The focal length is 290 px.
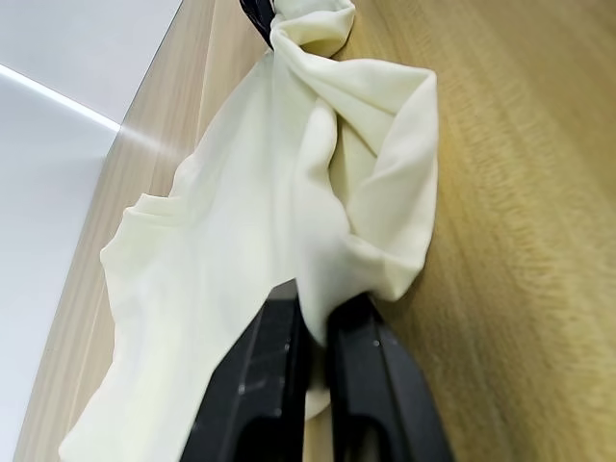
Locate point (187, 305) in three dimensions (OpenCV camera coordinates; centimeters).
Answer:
(-8.0, 3.4, 18.6)

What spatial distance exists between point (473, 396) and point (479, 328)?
0.017 meters

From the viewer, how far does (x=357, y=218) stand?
0.091 meters

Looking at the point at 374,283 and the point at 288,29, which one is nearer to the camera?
the point at 374,283

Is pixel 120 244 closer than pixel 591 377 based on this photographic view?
No

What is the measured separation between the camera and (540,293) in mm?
71

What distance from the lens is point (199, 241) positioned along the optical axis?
202mm

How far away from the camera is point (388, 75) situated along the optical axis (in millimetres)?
105

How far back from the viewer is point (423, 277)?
88 mm

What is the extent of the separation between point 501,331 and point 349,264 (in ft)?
0.138

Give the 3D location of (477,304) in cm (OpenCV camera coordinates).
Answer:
(4.5, 1.4, 7.9)

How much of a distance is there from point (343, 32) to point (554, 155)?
124 mm

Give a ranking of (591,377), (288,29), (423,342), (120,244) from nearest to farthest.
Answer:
(591,377) < (423,342) < (288,29) < (120,244)

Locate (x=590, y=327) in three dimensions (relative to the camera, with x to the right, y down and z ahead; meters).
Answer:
(0.061, 0.016, 0.063)

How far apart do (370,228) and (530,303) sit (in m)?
0.045

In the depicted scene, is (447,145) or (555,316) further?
(447,145)

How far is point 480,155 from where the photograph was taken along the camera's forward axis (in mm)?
89

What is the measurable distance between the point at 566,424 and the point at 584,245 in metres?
0.040

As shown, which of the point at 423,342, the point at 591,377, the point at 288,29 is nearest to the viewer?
the point at 591,377

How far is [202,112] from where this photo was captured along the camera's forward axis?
32.2cm

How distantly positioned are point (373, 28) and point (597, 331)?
0.154 meters

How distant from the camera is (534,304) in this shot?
0.071 metres

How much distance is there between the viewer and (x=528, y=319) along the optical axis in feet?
0.234
